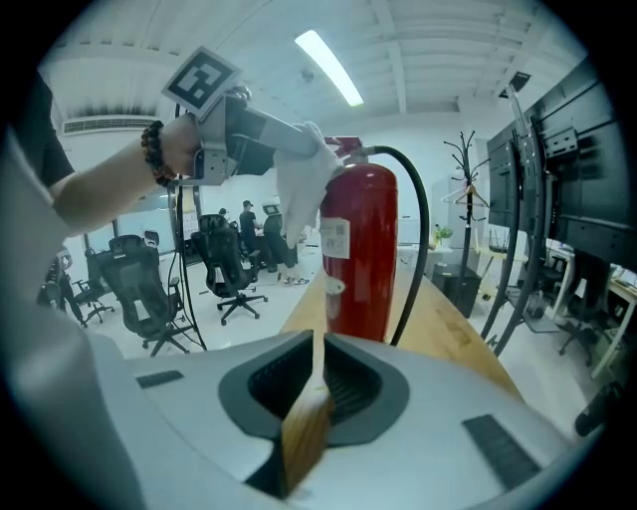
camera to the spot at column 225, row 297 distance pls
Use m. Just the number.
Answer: 1.402
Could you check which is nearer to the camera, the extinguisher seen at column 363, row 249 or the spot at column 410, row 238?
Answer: extinguisher seen at column 363, row 249
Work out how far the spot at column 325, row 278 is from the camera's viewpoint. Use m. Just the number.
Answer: 0.244
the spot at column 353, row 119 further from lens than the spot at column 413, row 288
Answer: yes
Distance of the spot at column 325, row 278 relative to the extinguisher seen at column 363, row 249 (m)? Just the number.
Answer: 0.083
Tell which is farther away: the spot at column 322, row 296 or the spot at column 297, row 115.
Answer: spot at column 297, row 115
